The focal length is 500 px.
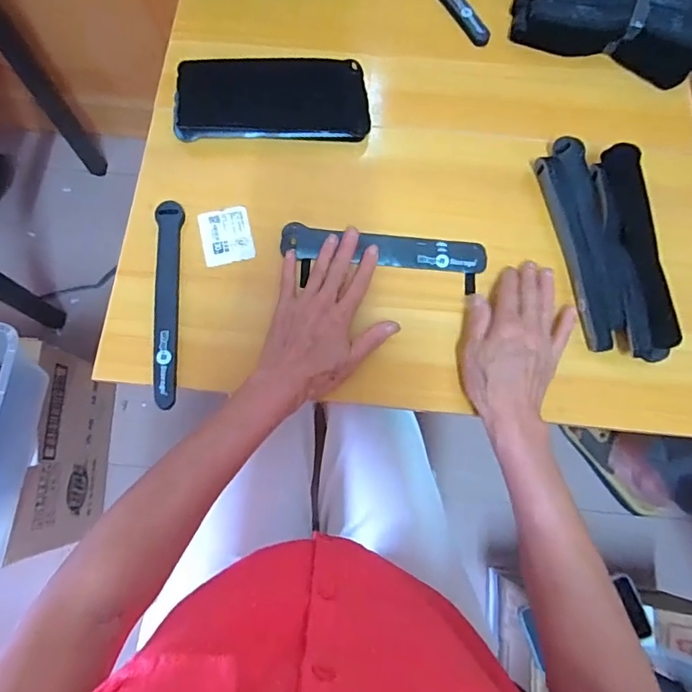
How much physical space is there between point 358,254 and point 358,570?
27.2 cm

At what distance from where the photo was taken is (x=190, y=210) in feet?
1.586

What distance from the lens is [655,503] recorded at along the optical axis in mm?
883

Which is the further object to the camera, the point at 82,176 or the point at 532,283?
the point at 82,176

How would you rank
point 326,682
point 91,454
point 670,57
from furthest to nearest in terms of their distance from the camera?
point 91,454, point 670,57, point 326,682

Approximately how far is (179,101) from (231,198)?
0.120 metres

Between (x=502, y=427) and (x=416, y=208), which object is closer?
(x=502, y=427)

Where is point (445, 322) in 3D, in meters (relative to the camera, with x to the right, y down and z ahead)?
(0.094, -0.024, 0.485)

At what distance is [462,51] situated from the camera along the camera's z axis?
561 millimetres

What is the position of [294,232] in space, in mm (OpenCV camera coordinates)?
(-52, -116, 487)

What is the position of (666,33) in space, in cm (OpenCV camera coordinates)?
(34.8, -34.1, 53.6)

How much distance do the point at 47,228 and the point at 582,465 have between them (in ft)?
3.747

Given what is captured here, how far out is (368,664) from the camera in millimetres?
300

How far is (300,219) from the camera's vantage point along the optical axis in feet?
1.599

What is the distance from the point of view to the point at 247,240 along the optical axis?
48.4 cm

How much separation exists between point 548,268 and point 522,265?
0.024 m

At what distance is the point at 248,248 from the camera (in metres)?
0.482

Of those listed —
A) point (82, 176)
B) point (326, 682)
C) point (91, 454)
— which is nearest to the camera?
point (326, 682)

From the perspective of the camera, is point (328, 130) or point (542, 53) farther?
point (542, 53)

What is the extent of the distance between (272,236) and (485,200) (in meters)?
0.224

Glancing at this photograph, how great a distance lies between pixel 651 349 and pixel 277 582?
375mm

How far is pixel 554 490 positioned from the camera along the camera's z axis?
40.7 cm

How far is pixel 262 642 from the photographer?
0.300 meters
